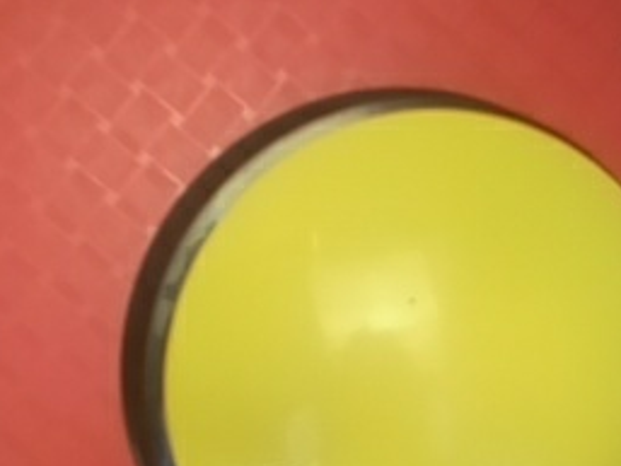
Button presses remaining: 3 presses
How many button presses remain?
3 presses remain.

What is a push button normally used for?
A push button is normally pressed to activate or control a device.

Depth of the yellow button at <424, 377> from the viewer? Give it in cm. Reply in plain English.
Maybe 10.0 centimeters.

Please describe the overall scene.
The image is a slightly blurred close-up of a glossy, round yellow object with a dark and greyish rim, extending beyond the right and bottom edges of the frame. It is set against a red surface, part of which shows a faint crosshatched pattern, and light reflects off both.

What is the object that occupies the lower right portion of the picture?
It is a glossy, round yellow object that appears to be a large push button.

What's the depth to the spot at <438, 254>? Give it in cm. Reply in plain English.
Estimated at 10.2 centimeters.

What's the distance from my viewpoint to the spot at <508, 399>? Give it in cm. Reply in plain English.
The depth is 10.1 centimeters.

